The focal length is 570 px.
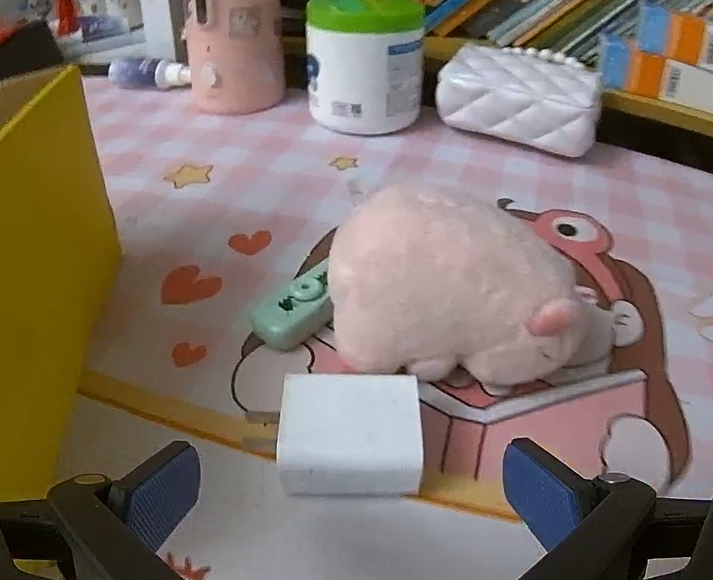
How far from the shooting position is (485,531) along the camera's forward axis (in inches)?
7.55

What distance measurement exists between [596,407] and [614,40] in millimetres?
364

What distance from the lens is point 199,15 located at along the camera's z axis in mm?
418

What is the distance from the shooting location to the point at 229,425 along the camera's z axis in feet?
0.751

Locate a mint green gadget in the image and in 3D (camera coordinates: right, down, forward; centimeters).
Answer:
(294, 307), at (-2.9, 0.8, 26.6)

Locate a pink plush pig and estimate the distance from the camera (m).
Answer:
(455, 288), 0.211 m

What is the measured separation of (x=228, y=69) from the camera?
17.82 inches

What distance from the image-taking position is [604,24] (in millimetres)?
459

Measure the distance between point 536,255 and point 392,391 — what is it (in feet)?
0.250

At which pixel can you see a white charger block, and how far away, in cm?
(349, 445), 19.3 cm

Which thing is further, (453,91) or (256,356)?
(453,91)

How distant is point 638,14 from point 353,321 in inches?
16.96

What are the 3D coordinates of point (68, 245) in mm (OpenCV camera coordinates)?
(-133, -22, 241)

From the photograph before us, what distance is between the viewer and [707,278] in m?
0.309

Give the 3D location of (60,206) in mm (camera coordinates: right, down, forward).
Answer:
(-133, -38, 231)

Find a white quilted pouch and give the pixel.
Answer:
(516, 109)

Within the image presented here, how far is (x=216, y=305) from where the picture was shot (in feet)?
0.941

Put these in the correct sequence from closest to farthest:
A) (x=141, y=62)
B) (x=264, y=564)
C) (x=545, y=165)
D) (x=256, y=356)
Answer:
(x=264, y=564) < (x=256, y=356) < (x=545, y=165) < (x=141, y=62)

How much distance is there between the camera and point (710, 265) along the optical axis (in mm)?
319

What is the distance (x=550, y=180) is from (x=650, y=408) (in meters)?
0.207

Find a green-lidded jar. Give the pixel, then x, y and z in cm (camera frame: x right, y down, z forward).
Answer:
[363,63], at (0.5, -16.7, 39.8)

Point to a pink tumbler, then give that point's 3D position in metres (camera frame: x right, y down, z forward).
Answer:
(233,21), at (-0.100, -0.222, 0.426)

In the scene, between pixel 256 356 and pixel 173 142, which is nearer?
pixel 256 356
